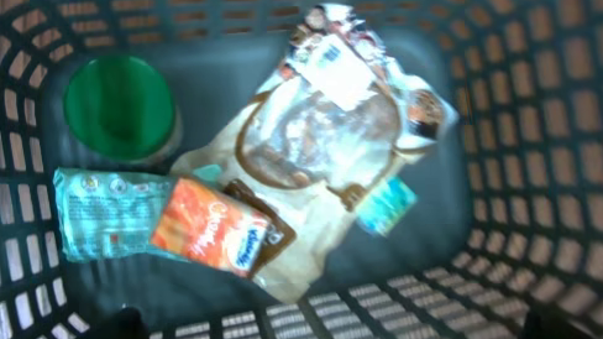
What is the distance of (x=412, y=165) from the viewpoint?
1.269 feet

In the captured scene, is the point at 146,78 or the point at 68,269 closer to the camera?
the point at 146,78

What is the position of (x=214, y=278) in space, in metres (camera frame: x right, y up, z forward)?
(-0.074, -0.094, 0.340)

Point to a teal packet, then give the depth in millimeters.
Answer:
(96, 212), 299 millimeters

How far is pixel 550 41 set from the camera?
0.281 m

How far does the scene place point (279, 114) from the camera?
33.8 centimetres

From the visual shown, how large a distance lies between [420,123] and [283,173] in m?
0.121

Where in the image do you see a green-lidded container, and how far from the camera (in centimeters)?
(119, 107), 25.8 centimeters

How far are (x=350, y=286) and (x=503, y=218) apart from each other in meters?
0.146

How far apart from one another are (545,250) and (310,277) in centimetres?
18.6

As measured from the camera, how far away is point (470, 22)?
33.7cm

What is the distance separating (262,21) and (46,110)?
183mm

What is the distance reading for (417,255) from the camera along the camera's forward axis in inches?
14.88

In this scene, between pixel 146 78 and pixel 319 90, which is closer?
pixel 146 78

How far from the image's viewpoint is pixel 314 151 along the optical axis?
0.333 m

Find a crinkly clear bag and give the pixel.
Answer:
(307,140)

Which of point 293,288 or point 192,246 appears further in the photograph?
point 293,288

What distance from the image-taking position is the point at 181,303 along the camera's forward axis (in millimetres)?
331

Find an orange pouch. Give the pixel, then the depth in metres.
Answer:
(208, 234), 0.277 metres

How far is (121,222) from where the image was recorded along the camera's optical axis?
0.999 ft

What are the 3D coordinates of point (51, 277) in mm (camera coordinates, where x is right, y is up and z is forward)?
(-180, -78, 286)
